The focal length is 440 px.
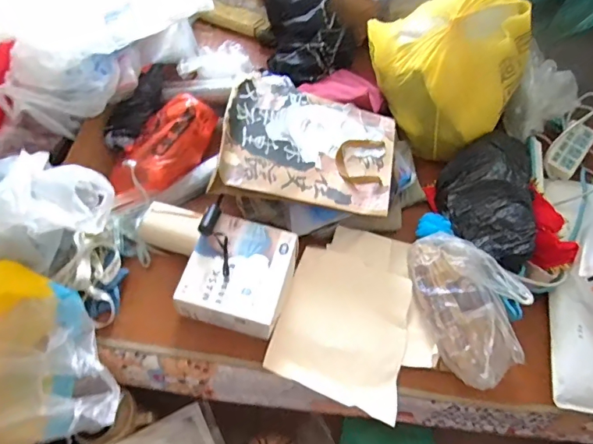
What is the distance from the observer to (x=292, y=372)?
883 millimetres

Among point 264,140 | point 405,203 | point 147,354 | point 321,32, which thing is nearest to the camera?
point 147,354

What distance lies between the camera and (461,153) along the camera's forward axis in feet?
3.781

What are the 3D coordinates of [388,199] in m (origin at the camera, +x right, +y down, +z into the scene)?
(0.201, -0.050, 0.951)

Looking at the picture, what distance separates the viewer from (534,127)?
124.0cm

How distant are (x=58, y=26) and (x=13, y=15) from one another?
0.101 metres

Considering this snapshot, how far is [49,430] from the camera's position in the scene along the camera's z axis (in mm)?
800

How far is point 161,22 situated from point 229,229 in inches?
23.18

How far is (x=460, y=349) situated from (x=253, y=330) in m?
0.416

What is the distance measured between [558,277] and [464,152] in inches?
14.83

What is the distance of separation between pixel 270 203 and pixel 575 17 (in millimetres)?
1136

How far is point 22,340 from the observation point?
2.518 feet

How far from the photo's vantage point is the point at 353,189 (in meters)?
0.966

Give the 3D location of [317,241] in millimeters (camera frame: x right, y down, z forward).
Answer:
(48, 46, 1008)

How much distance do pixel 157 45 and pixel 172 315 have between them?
2.520 ft

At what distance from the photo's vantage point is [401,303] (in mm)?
956

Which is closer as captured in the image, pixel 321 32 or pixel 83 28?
pixel 83 28

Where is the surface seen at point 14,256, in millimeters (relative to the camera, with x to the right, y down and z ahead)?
(-496, 61, 771)

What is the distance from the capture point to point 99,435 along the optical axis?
0.990 m

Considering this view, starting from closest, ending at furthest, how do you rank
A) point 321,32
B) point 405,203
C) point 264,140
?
point 264,140 → point 405,203 → point 321,32

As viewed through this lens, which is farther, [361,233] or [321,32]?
[321,32]

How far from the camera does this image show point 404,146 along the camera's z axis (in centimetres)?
116.5
